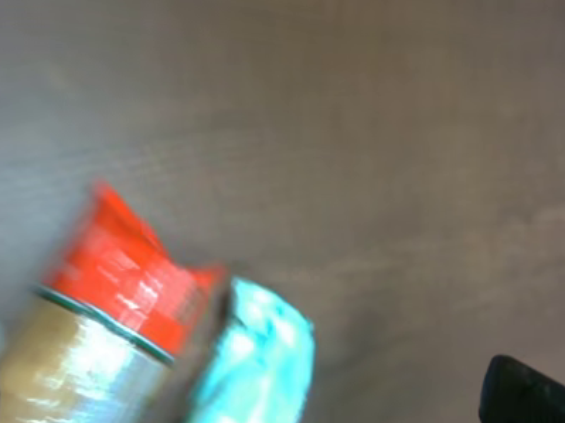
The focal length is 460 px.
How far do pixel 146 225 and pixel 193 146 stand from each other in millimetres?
66

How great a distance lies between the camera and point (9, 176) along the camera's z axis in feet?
0.790

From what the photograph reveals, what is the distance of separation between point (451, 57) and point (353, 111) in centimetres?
17.1

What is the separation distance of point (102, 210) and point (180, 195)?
58 mm

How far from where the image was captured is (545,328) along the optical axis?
512mm

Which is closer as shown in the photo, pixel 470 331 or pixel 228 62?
pixel 228 62

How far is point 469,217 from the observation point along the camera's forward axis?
1.551ft

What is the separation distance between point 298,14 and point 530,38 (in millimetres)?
377

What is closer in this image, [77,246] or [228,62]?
[77,246]

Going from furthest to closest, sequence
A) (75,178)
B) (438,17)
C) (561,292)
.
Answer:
(561,292), (438,17), (75,178)

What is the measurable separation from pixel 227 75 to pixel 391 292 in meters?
0.219

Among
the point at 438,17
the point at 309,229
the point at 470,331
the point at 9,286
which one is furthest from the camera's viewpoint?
the point at 438,17

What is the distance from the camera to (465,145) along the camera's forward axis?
1.616 feet

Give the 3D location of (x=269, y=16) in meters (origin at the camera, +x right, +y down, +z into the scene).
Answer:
(-0.011, -0.157, 0.373)

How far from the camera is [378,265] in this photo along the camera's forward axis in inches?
15.35

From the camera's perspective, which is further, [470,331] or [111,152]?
[470,331]

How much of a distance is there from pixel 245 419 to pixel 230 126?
195 mm

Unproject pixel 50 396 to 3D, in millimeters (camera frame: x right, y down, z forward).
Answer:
(-108, 86, 201)

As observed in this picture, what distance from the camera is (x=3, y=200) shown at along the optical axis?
0.777 ft

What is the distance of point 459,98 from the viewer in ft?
1.647

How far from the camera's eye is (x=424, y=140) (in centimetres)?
45.5

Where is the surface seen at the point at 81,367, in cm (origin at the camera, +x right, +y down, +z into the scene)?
(-9.7, 7.5, 21.0)

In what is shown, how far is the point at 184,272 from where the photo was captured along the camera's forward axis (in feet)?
0.820
